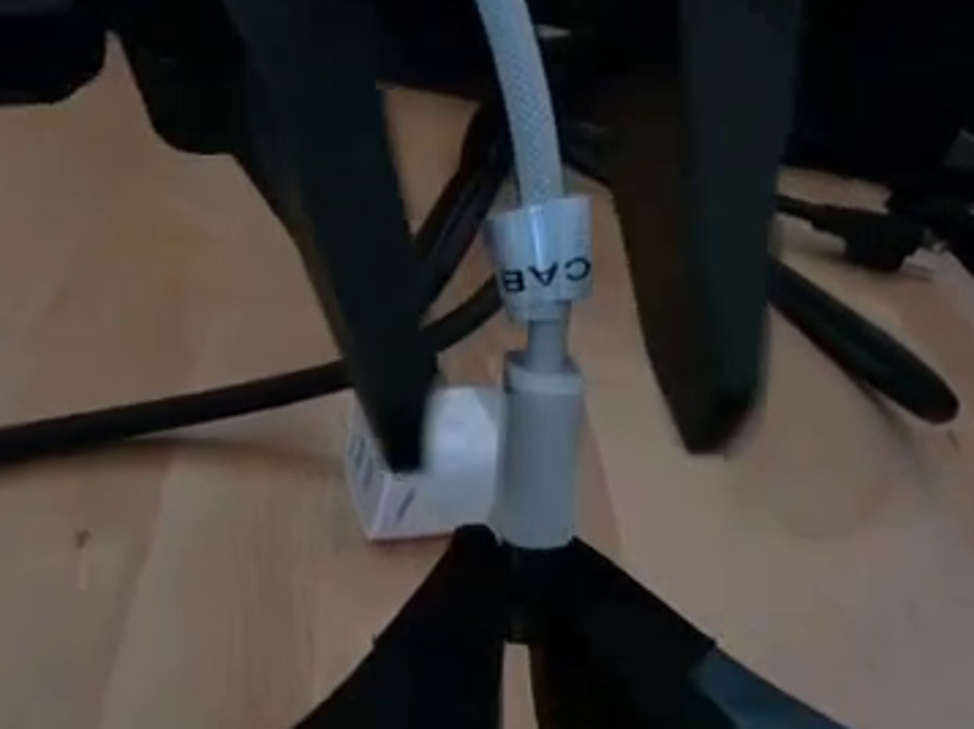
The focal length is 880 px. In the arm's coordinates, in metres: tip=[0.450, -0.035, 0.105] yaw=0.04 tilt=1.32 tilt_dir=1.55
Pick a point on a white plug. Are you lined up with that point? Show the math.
White plug: at (531, 529)
Going straight down, the gripper lands at: (507, 568)
Gap right in the image ≈ -0.001 m
Gap up in the image ≈ -0.005 m (measured parallel to the ground, though from here the point appears above the landing spot)
Image right, in the arm's axes = (cos(yaw), sin(yaw)) = (cos(0.04), sin(0.04)) = (0.999, 0.040)
Image up, in the arm's axes = (-sin(yaw), cos(yaw)) = (-0.040, 0.999)
Move = gap right * image right + gap up * image up = -0.001 * (0.999, 0.040) + (-0.005) * (-0.040, 0.999) = (-0.001, -0.005) m
Goal = tip + move = (0.450, -0.035) + (-0.001, -0.005) = (0.449, -0.040) m
Distance to move = sqrt((-0.001)^2 + (-0.005)^2) = 0.005 m
Lined up (within 0.02 m)? 0.005 < 0.02, so yes
